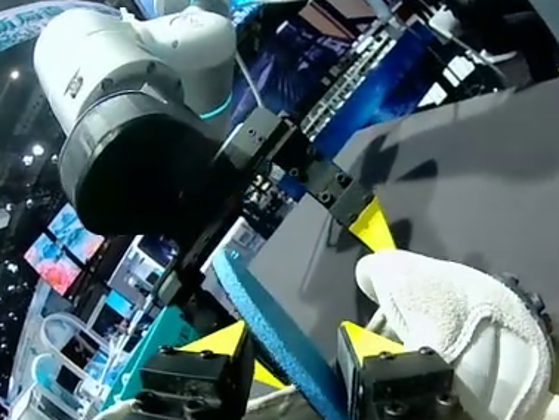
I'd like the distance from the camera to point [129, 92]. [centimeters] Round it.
Roughly 13cm from the viewpoint.
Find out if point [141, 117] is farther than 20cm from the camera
No
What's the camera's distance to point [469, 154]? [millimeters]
About 297mm from the camera.
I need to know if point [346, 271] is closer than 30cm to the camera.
No
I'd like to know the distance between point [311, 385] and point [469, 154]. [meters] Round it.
Roughly 0.31m.
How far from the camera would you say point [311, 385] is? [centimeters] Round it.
Roughly 9cm from the viewpoint.
